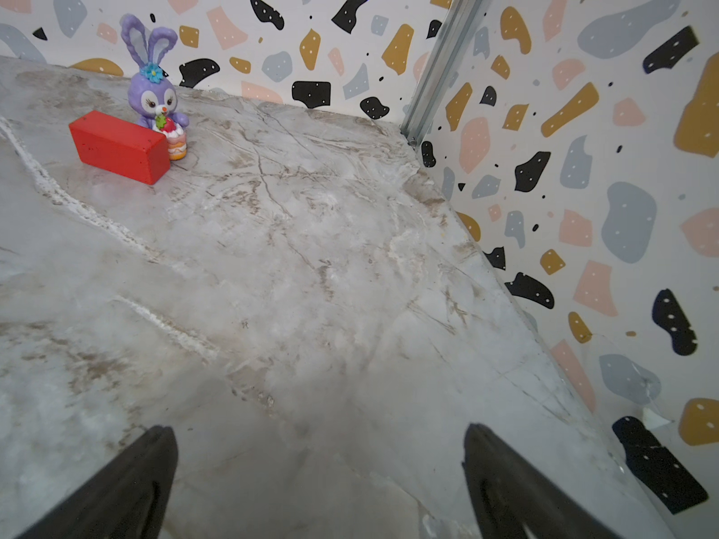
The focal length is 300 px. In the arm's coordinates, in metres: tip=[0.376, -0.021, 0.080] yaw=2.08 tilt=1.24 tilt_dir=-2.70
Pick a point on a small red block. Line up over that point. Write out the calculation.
Small red block: pixel (117, 147)
Spot straight below the gripper: (290, 488)
Gap right in the picture ≈ -0.148 m
Gap up in the picture ≈ 0.182 m
Picture right, in the arm's axes = (cos(yaw), sin(yaw)) = (cos(2.08), sin(2.08)) = (-0.487, 0.873)
Picture up, in the arm's axes = (-sin(yaw), cos(yaw)) = (-0.873, -0.487)
Move = gap right × picture right + gap up × picture up = -0.148 × (-0.487, 0.873) + 0.182 × (-0.873, -0.487) = (-0.087, -0.218) m
New position = tip + move = (0.376, -0.021) + (-0.087, -0.218) = (0.289, -0.239) m
Distance to move = √((-0.087)² + (-0.218)²) = 0.235 m
Lined up to begin with (within 0.02 m)? 0.235 ≥ 0.02, so no
